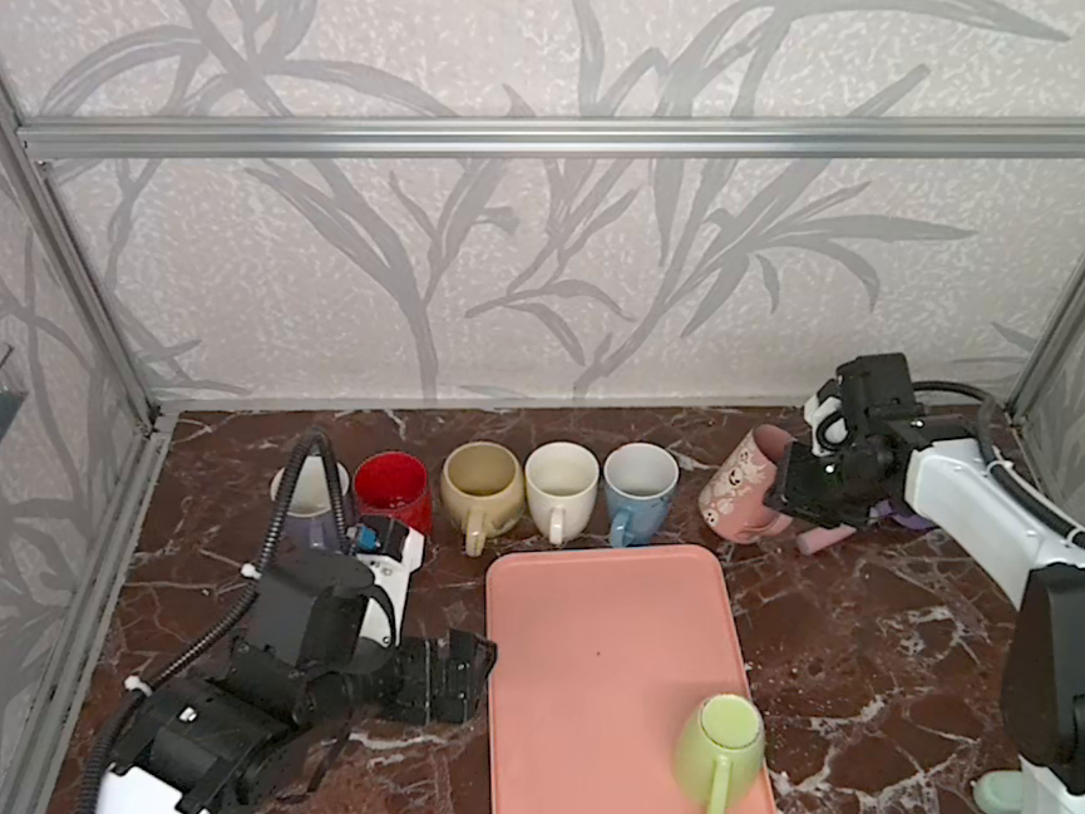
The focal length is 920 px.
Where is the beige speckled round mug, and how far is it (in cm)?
(477, 482), 110.6 cm
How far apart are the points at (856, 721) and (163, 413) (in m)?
0.960
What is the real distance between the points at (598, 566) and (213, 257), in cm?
58.5
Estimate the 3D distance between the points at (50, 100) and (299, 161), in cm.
25.0
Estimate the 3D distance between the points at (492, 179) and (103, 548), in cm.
65.7
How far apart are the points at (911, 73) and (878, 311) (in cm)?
31.2
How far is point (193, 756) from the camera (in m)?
0.498
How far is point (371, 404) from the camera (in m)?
1.259
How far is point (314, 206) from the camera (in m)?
1.052
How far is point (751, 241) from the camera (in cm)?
109.8
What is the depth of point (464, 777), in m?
0.913
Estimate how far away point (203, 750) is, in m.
0.500
